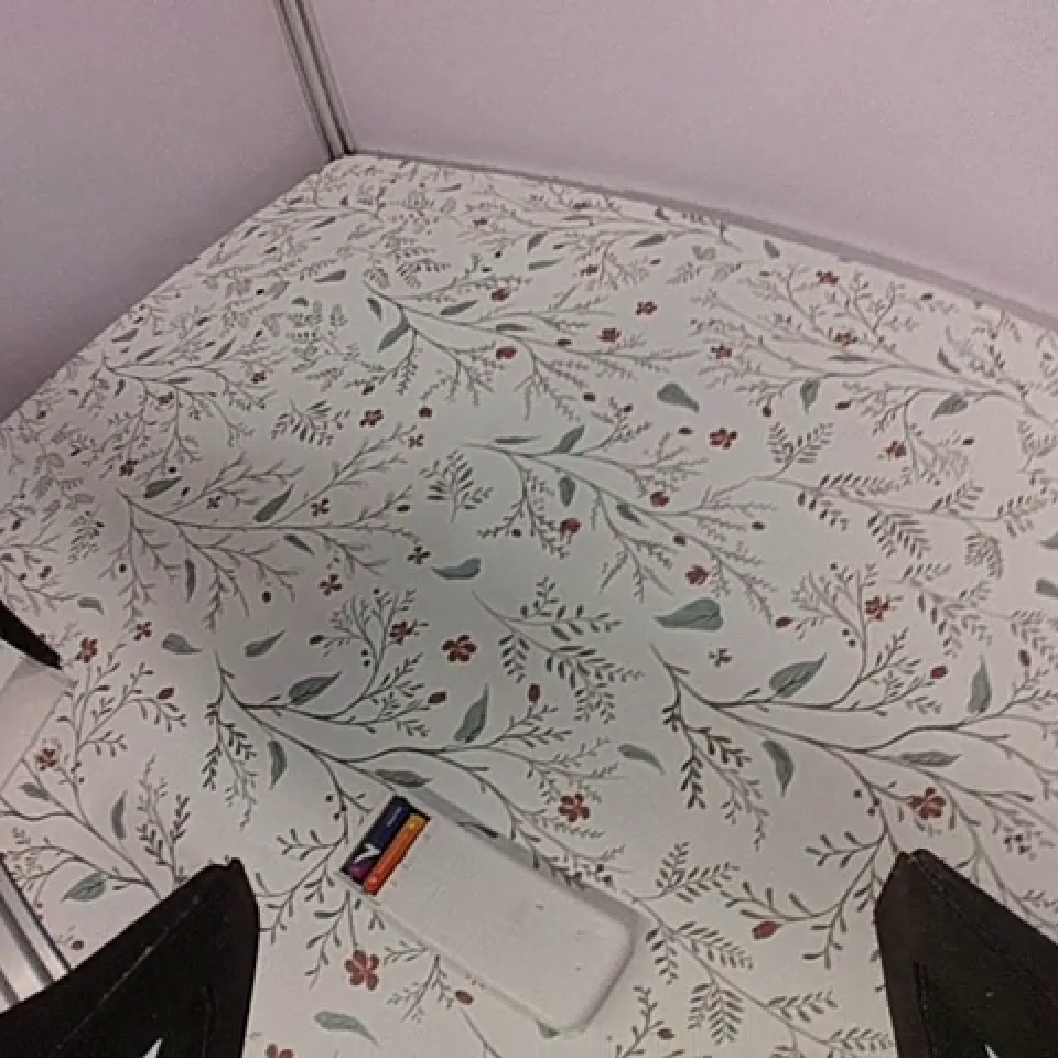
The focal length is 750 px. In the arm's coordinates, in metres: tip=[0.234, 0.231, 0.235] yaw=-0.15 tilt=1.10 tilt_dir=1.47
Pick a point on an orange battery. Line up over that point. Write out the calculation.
Orange battery: at (413, 827)
Where the gripper would land: (624, 990)
Offset right in the image ~ -0.090 m
Offset up in the image ~ 0.073 m
Image right, in the arm's axes = (cos(yaw), sin(yaw)) = (cos(-0.15), sin(-0.15)) = (0.989, -0.149)
Image up, in the arm's axes = (-sin(yaw), cos(yaw)) = (0.149, 0.989)
Move = offset right * image right + offset up * image up = -0.090 * (0.989, -0.149) + 0.073 * (0.149, 0.989) = (-0.078, 0.086) m
Target = tip + move = (0.234, 0.231) + (-0.078, 0.086) = (0.156, 0.317) m
Distance to move = sqrt((-0.078)**2 + 0.086**2) = 0.116 m
Lined up before the move (within 0.02 m)? 0.116 >= 0.02, so no
